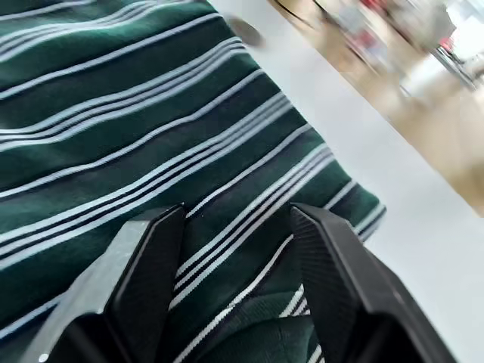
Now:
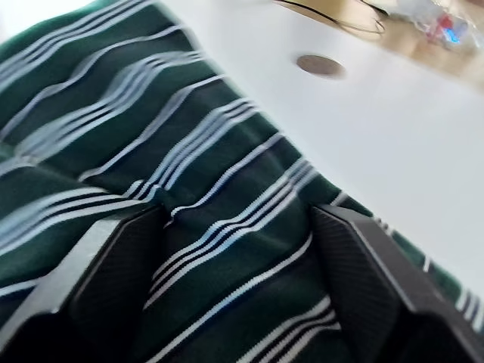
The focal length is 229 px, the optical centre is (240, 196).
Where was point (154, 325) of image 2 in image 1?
on the gripper
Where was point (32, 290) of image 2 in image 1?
on the gripper
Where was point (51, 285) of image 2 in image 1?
on the gripper
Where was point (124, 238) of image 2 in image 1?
on the gripper
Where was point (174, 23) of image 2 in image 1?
out of view
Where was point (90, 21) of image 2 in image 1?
out of view
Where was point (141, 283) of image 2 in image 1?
on the gripper
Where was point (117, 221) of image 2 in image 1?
on the gripper
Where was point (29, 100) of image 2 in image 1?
out of view
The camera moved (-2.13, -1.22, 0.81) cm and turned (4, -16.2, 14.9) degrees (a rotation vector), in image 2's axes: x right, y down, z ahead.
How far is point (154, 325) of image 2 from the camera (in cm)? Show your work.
Same point in image 1: it moves with the camera, so can't triangulate
Depth by eye ~ 7.3 cm
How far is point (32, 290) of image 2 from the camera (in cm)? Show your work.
Same point in image 1: it moves with the camera, so can't triangulate
Depth by eye ~ 6.4 cm
